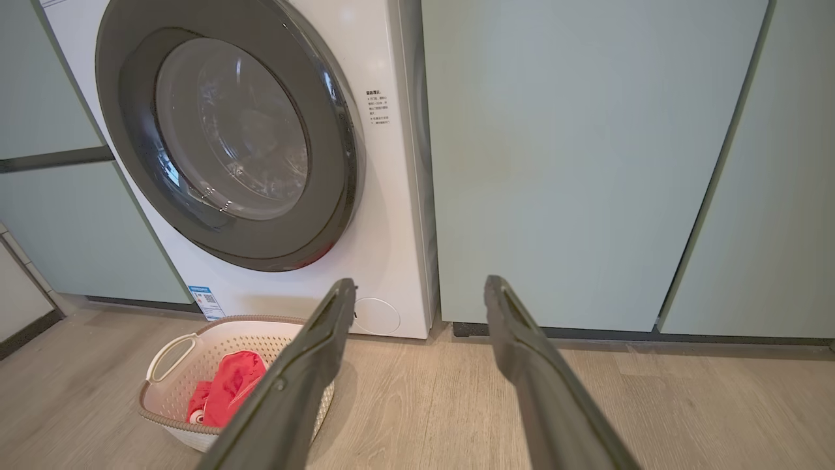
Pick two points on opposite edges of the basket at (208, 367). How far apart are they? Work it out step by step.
True span ≈ 22.9 cm
Edge pixels: (163, 426), (248, 316)
Apparent span = √((248 - 163)² + (426 - 316)²) = 139 px
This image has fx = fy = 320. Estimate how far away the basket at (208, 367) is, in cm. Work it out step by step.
Depth = focal length × true span / apparent span = 320 × 22.9 / 139 = 52.7 cm
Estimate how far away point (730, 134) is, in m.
0.416
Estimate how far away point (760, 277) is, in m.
0.509
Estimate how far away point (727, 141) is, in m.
0.421
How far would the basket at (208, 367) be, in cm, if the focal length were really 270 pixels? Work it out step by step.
Depth = focal length × true span / apparent span = 270 × 22.9 / 139 = 44.5 cm
